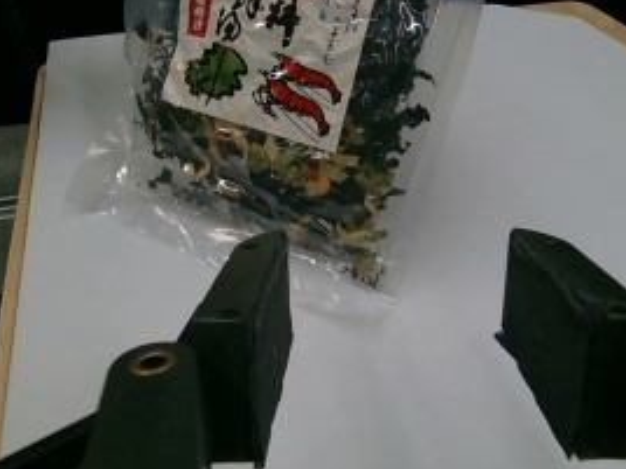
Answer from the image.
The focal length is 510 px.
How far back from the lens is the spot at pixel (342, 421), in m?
It's roughly 0.209 meters from the lens.
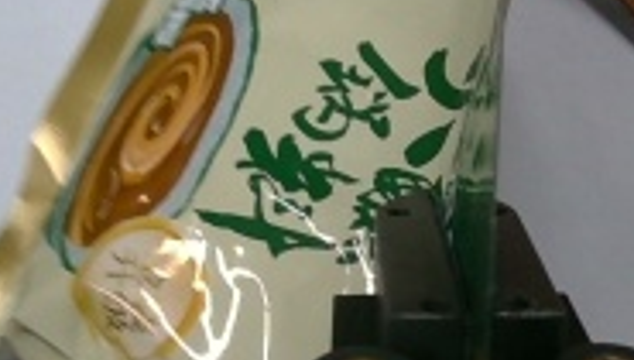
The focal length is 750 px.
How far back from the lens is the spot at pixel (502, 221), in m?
It's roughly 0.098 meters from the lens.
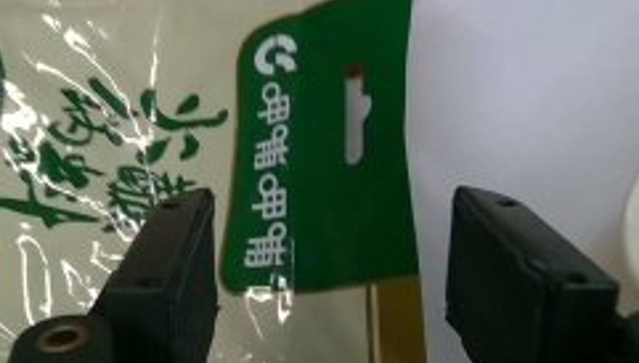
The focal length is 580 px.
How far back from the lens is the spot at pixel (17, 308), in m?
It's roughly 0.127 meters from the lens.
